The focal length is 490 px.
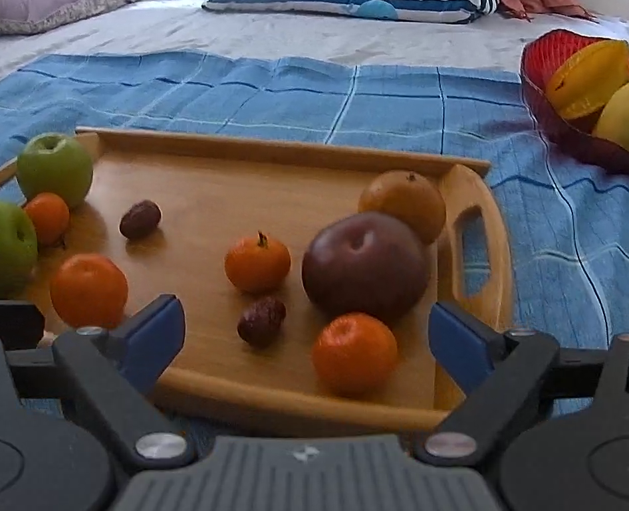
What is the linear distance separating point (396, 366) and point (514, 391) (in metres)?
0.169

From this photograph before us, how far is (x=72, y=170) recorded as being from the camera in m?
0.326

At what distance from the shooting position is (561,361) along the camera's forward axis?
0.283 ft

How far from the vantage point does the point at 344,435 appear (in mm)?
198

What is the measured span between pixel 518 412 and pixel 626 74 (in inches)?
20.29

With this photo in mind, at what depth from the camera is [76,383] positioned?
0.073 metres

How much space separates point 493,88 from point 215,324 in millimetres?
480

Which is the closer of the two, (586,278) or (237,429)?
(237,429)

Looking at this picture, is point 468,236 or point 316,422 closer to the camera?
point 316,422

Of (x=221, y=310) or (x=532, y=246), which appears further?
(x=532, y=246)

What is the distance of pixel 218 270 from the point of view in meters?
0.299

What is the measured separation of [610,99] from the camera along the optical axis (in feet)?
1.385

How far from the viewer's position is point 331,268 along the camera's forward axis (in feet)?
0.801

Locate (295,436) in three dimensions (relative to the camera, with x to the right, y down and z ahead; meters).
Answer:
(-0.008, 0.079, 0.207)

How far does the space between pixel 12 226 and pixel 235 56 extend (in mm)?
593

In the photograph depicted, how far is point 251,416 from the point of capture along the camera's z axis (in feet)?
0.668

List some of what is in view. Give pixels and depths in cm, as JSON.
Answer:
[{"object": "larger orange", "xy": [90, 290], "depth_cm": 23.3}, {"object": "dark purple fruit", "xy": [364, 263], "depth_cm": 23.8}, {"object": "bed", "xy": [248, 40], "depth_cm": 85.0}, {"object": "small tangerine", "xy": [48, 216], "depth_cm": 29.6}, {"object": "red bowl", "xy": [540, 74], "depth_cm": 48.9}, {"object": "starfruit", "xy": [590, 78], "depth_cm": 44.6}]

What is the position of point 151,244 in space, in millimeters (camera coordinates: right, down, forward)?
(-108, -6, 319)
